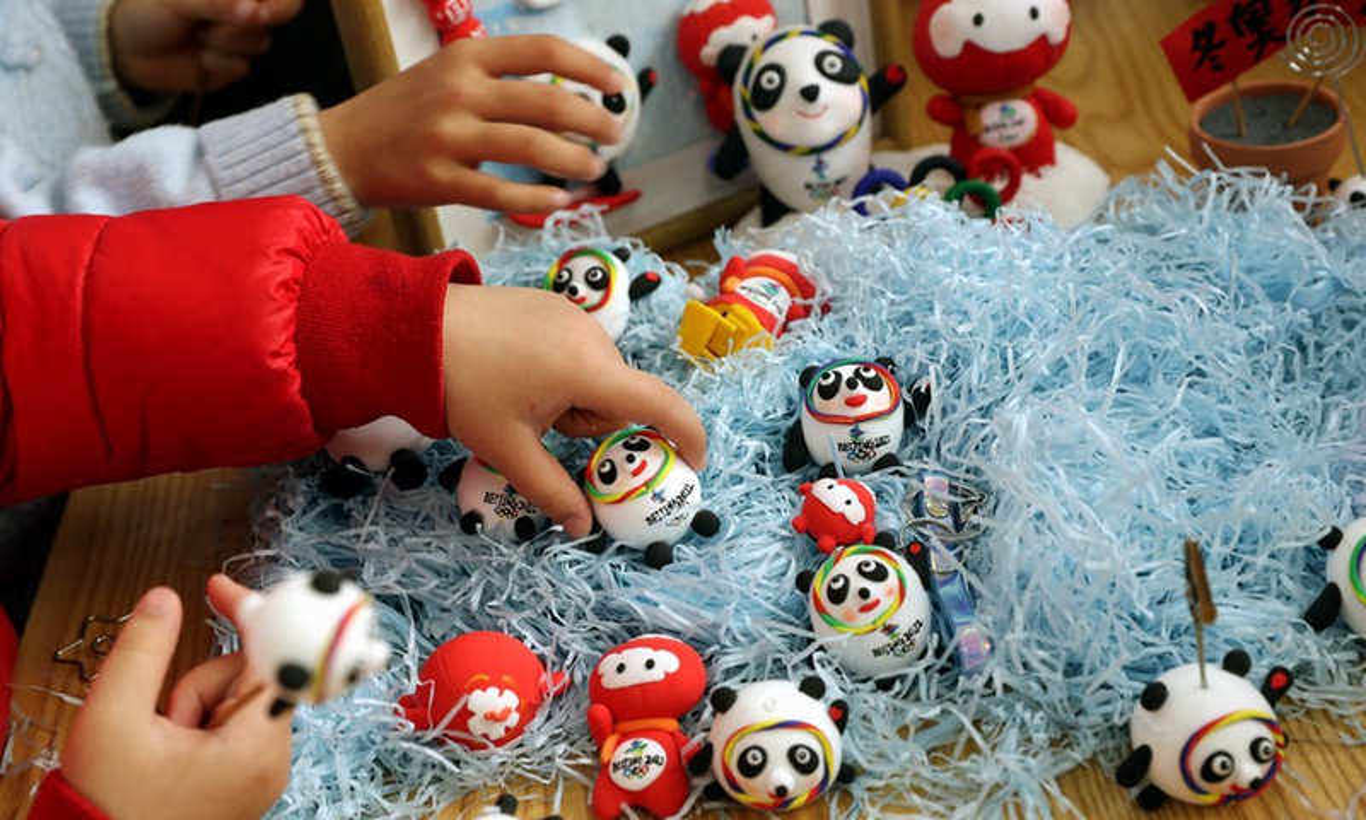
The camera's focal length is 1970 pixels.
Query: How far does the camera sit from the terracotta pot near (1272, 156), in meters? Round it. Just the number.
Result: 0.78
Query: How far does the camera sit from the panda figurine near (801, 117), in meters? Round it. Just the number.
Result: 0.80
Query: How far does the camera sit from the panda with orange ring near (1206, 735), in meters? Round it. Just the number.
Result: 0.58
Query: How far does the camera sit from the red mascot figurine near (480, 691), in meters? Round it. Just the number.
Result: 0.63
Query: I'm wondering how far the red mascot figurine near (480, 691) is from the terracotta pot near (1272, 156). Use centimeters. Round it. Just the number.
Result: 38
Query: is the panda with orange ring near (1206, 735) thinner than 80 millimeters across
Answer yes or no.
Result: yes
